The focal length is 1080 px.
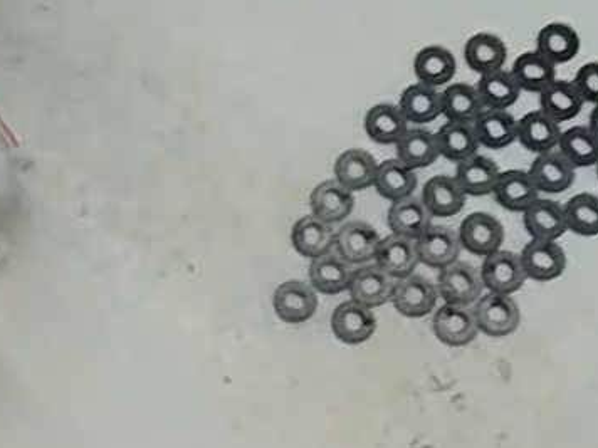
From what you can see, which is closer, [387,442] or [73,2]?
[387,442]

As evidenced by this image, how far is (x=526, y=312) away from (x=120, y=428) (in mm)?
103

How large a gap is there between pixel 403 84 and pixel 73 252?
9.5 cm

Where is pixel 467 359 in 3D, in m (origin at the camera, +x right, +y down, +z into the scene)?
(0.041, 0.033, 0.266)

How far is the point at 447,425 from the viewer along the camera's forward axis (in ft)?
0.86

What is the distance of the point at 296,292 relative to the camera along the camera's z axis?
268mm

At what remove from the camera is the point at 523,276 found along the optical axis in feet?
0.89

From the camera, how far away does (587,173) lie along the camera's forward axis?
0.908ft

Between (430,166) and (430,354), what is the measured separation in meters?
0.05

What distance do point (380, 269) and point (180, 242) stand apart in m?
0.05

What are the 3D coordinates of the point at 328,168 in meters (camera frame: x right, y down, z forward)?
(0.007, -0.014, 0.276)

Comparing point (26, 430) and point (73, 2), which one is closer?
point (26, 430)

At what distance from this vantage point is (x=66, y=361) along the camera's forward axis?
0.858ft

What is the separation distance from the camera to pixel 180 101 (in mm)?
280

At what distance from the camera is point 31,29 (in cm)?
28.4

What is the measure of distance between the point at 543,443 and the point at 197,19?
0.454 ft

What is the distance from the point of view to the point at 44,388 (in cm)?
26.1

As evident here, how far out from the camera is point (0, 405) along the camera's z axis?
260mm

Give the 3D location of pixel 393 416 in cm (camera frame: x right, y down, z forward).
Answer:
(2.3, 4.6, 26.1)

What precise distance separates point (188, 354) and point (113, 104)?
0.07 metres
